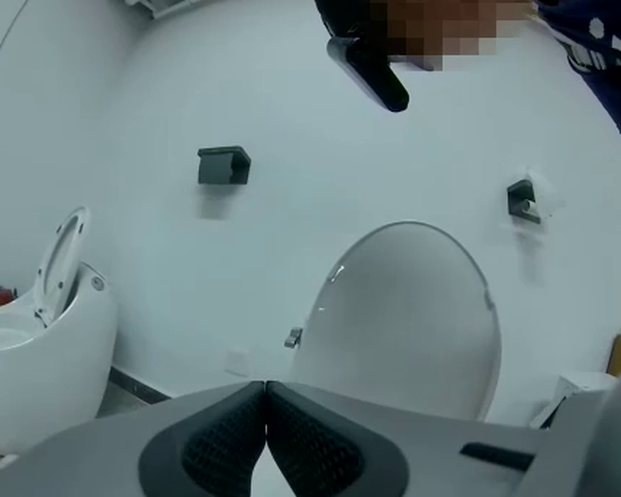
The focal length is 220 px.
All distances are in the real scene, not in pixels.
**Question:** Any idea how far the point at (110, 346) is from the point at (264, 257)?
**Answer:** Roughly 69.1 cm.

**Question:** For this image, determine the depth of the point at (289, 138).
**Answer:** Roughly 86.2 cm.

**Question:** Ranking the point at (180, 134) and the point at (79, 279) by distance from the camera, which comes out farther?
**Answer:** The point at (180, 134).

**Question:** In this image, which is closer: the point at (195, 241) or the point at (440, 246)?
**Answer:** The point at (440, 246).

